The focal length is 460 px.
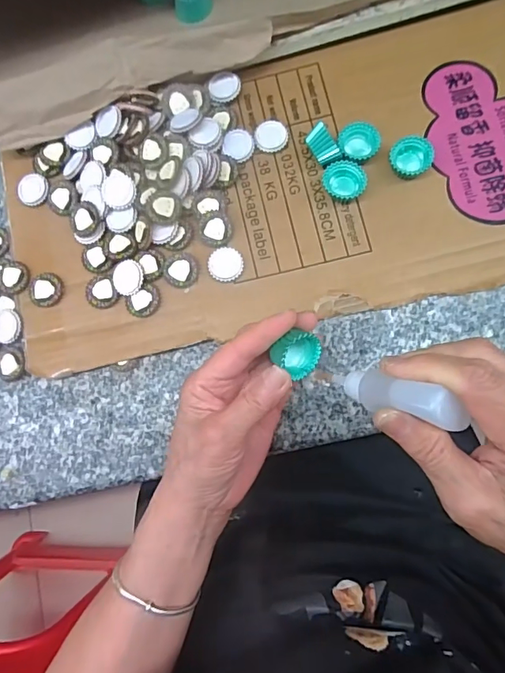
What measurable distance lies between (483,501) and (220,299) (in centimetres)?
23.1

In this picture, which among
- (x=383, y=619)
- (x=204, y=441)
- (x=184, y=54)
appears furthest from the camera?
(x=184, y=54)

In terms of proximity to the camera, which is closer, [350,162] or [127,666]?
[127,666]

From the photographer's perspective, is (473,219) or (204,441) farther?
(473,219)

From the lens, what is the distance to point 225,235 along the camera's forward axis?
371mm

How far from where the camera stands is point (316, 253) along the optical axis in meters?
0.370

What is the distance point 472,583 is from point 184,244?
0.377 meters

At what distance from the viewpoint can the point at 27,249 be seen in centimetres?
39.1

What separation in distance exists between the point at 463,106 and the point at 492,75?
3.5 centimetres

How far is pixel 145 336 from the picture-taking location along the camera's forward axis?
36.7 centimetres

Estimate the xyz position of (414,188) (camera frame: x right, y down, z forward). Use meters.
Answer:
(0.131, -0.120, 0.372)

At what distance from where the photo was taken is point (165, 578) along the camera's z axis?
0.295 m

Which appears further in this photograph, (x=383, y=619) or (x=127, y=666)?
(x=383, y=619)

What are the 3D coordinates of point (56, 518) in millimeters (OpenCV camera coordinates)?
(-473, 439, 1108)

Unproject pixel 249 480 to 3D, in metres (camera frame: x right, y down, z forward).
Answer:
(-0.002, 0.097, 0.309)

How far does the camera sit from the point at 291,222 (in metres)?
0.376

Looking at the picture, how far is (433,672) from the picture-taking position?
0.226m

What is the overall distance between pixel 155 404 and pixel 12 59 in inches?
13.47

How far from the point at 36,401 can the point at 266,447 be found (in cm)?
20.0

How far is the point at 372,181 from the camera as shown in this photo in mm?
375

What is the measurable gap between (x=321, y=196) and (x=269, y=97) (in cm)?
10.2

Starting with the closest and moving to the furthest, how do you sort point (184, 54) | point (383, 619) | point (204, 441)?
point (204, 441) < point (383, 619) < point (184, 54)

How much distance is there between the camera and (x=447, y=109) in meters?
0.379
